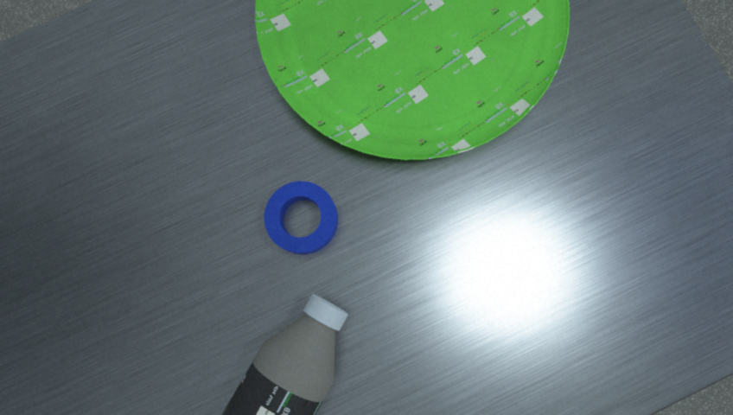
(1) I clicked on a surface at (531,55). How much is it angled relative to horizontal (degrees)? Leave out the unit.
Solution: 15
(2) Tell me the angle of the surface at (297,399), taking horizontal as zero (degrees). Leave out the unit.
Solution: 28
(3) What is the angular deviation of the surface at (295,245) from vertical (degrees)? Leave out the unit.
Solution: 90
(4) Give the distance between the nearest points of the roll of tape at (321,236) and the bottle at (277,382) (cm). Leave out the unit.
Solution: 3
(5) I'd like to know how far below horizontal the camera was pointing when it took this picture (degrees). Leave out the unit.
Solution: 81
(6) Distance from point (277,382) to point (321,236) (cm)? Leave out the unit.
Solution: 11
